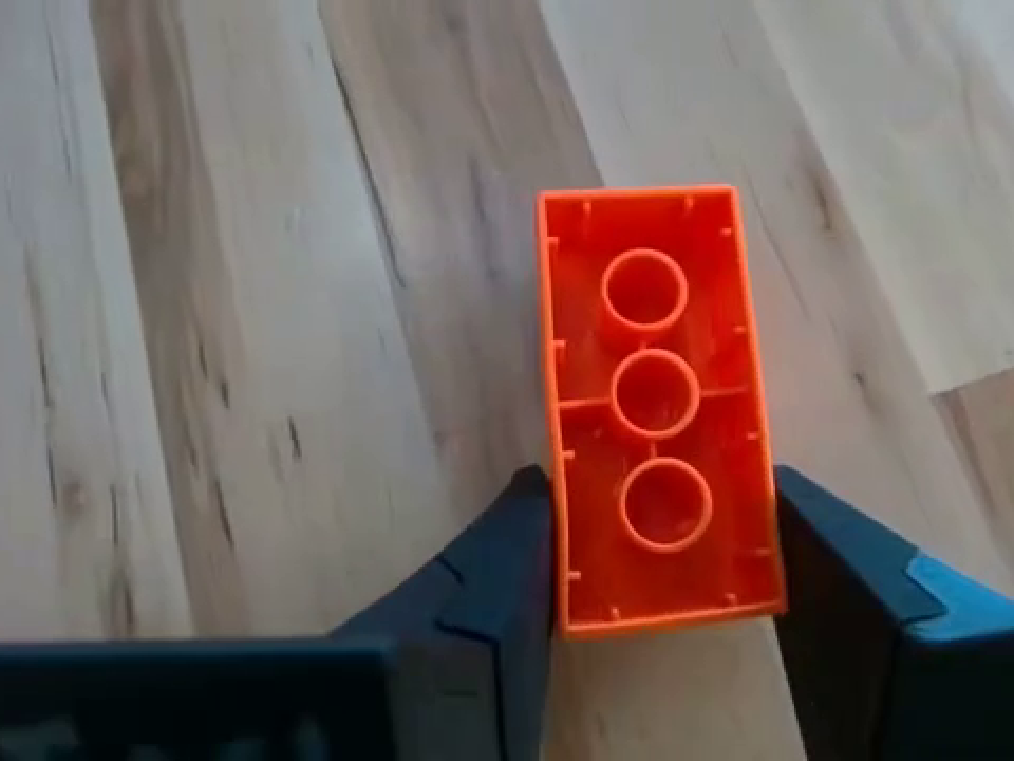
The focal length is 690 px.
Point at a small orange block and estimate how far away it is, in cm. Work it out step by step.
Pixel: (655, 413)
Edges: (647, 188), (672, 627)
Apparent size = sqrt((672 - 647)**2 + (627 - 188)**2) = 440 px
True size ~ 6.2 cm
Distance from the camera = focal length * true size / apparent size = 690 * 6.2 / 440 = 9.7 cm
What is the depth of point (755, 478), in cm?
9.4
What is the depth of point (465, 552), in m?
0.076
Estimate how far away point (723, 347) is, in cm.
10.1
